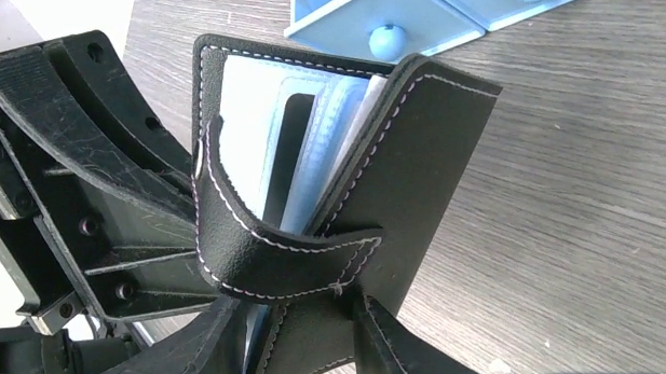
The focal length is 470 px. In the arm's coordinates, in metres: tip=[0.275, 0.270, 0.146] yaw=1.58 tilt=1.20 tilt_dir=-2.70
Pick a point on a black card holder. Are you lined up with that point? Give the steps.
Black card holder: at (301, 274)
Spot straight below the gripper: (489, 304)
Gap right in the picture ≈ 0.030 m (measured in the arm's xy plane; from this camera angle, the point appears left of the landing spot)
Gap up in the picture ≈ 0.006 m
Picture right, in the arm's axes = (cos(yaw), sin(yaw)) = (cos(1.58), sin(1.58)) = (-0.009, 1.000)
Picture up, in the arm's axes = (-sin(yaw), cos(yaw)) = (-1.000, -0.009)
Move = gap right · picture right + gap up · picture up = 0.030 · (-0.009, 1.000) + 0.006 · (-1.000, -0.009) = (-0.006, 0.030) m
Goal = tip + move = (0.275, 0.270) + (-0.006, 0.030) = (0.269, 0.300) m
Distance to move = √((-0.006)² + 0.030²) = 0.031 m
Lined up (within 0.02 m)? 0.031 ≥ 0.02, so no
